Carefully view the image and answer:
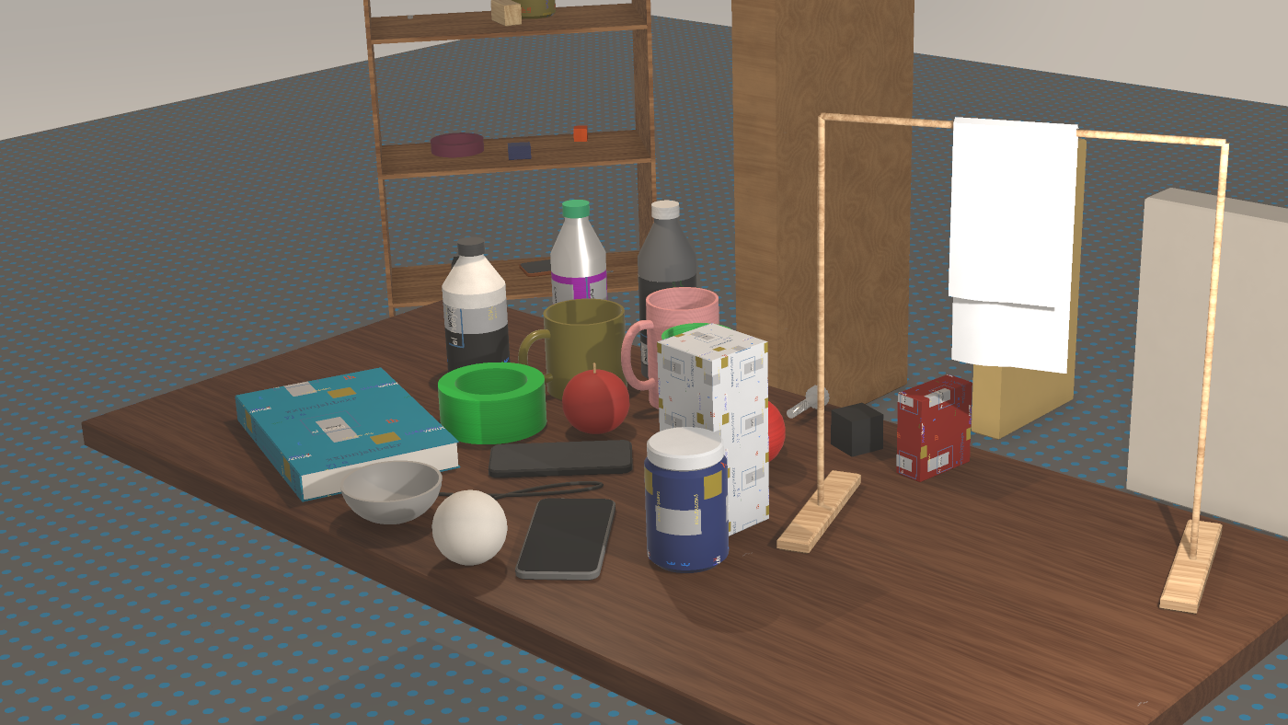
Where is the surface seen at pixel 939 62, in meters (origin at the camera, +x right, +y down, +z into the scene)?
(1.068, -1.085, 6.907)

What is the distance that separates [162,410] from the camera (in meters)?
2.078

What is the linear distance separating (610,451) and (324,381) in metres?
0.353

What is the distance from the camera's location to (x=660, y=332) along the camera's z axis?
2.003 m

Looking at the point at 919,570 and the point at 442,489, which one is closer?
the point at 919,570

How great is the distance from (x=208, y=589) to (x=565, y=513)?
1.582 metres

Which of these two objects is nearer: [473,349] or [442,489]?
[442,489]

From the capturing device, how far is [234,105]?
660.6 cm

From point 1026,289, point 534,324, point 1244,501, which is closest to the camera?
point 1026,289

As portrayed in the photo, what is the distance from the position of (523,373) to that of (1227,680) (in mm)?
808

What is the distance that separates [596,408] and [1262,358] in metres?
1.650

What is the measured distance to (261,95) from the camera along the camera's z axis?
6743 mm

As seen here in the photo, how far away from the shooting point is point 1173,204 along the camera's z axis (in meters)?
3.225

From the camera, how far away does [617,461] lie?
1.892 m

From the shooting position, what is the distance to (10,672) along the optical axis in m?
2.961

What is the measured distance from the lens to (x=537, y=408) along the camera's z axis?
1.980 metres

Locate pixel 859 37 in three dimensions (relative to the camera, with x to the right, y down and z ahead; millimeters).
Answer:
(404, -609, 3583)
